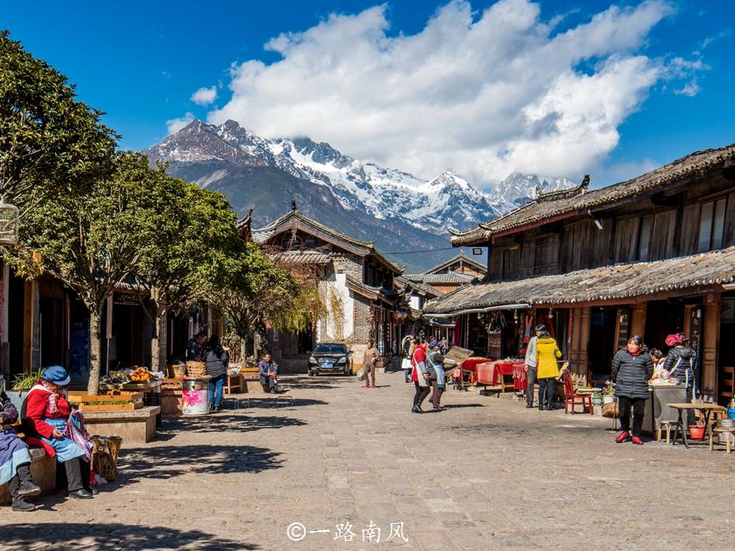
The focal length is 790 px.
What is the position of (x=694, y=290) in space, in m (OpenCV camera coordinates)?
(5.62, 0.27, 13.81)

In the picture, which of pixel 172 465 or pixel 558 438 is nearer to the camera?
pixel 172 465

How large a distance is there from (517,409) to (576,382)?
3072 millimetres

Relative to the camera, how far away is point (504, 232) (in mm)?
27632

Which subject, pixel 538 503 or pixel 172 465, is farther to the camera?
pixel 172 465

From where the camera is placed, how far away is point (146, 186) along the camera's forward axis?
1353cm

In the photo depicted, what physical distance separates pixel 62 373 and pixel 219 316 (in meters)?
26.7

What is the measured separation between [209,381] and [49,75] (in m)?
8.81

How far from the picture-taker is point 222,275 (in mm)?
18225

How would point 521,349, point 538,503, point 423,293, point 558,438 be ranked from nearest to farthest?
point 538,503 < point 558,438 < point 521,349 < point 423,293

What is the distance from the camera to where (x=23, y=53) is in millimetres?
7992

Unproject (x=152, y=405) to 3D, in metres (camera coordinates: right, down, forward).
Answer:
(-3.77, 2.28, 13.83)

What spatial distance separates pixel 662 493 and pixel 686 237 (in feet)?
36.4

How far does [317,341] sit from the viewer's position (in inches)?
1632

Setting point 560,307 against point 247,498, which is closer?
point 247,498

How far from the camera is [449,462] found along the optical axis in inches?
404

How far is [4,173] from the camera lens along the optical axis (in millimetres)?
7987

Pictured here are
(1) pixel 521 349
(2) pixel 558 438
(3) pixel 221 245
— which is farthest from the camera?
(1) pixel 521 349

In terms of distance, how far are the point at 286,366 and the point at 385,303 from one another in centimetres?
761

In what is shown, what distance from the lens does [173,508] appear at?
733cm

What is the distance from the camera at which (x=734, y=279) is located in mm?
12605

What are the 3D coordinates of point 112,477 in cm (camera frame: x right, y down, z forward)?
(-276, 218, 851)

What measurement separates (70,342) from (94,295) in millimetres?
10628
